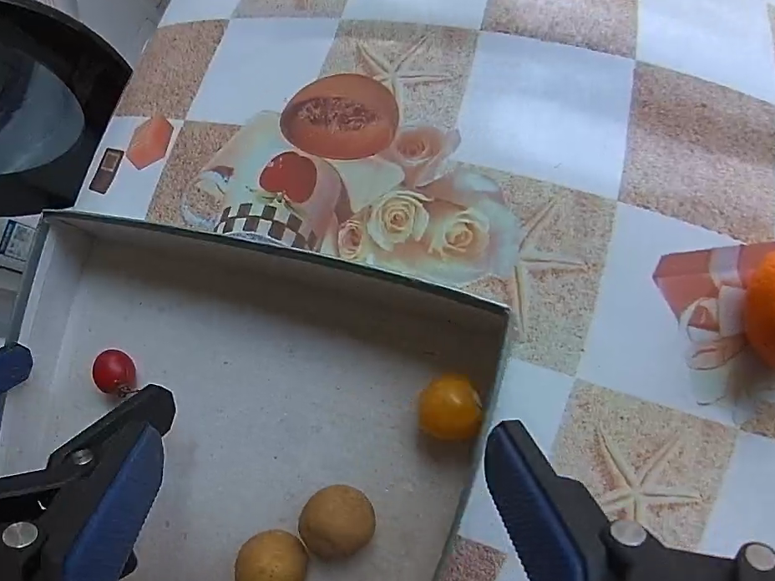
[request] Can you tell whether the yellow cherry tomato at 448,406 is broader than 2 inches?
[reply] nope
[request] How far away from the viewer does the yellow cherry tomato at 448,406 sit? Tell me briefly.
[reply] Roughly 5.9 inches.
